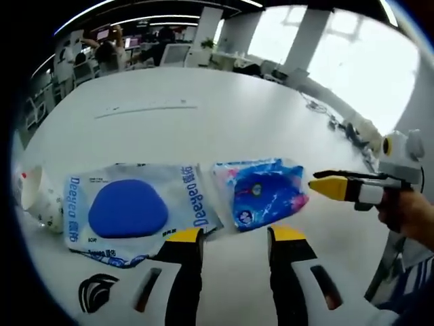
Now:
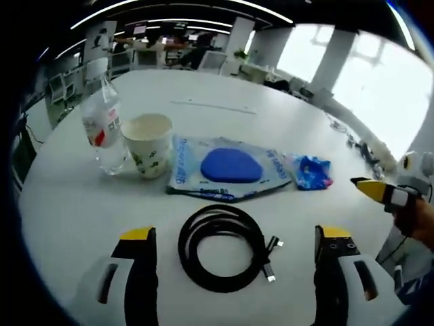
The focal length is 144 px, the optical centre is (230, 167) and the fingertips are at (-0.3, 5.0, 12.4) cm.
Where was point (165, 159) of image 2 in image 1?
[56, 215]
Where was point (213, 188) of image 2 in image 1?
[100, 249]
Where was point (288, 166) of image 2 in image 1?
[221, 190]
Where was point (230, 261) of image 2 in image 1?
out of view
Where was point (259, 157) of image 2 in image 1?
[167, 187]
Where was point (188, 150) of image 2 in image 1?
[80, 193]
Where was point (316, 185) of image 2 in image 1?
[276, 214]
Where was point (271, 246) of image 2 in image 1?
out of view
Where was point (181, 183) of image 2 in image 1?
[74, 241]
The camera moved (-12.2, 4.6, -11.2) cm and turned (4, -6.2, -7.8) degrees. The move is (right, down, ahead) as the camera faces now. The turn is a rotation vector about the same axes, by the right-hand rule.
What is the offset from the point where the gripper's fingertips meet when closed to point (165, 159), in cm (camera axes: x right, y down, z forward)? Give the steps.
Match in image 1: (56, 215)
Lens distortion: too large to triangulate
Depth ~ 19.4 cm
Right of the camera ~ -9.5 cm
Down from the camera ~ -1.1 cm
From the fingertips = (right, down, depth) - fingertips = (-9.5, -1.1, 19.4) - (-0.3, 5.0, 12.4) = (-9.2, -6.1, 7.0) cm
Would the fingertips close on that exact spot? no
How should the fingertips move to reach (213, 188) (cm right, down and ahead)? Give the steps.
Match in image 1: (100, 249)
Lens distortion: too large to triangulate
Depth ~ 21.1 cm
Right of the camera = (x - centre x) * depth / focal length = (213 - 230) * 21.1 / 144 = -2.5 cm
Down from the camera = (y - centre y) * depth / focal length = (188 - 167) * 21.1 / 144 = 3.1 cm
From the fingertips = (right, down, depth) - fingertips = (-2.5, 3.1, 21.1) - (-0.3, 5.0, 12.4) = (-2.2, -1.9, 8.7) cm
Would the fingertips close on that exact spot? no
